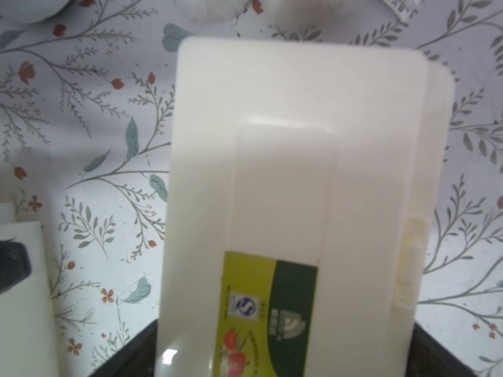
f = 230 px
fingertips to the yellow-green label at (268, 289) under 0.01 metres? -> no
